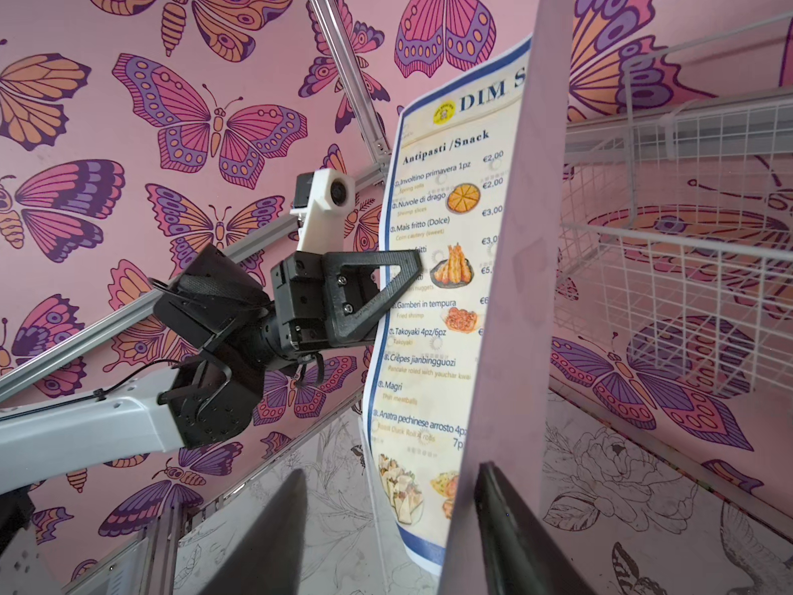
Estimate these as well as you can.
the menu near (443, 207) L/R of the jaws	right
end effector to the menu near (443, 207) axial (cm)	16.0
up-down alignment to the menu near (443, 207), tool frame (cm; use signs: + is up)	3.6
